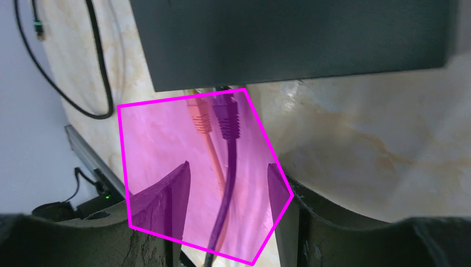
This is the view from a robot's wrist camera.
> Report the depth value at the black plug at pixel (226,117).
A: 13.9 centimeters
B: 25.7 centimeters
A: 13.9 centimeters
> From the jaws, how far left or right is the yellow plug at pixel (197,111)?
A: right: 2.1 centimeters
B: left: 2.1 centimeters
B: left: 2.1 centimeters
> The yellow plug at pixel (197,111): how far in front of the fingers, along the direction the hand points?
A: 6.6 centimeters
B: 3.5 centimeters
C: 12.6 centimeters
B: 3.5 centimeters
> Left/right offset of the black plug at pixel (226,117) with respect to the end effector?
left: 0.1 centimeters
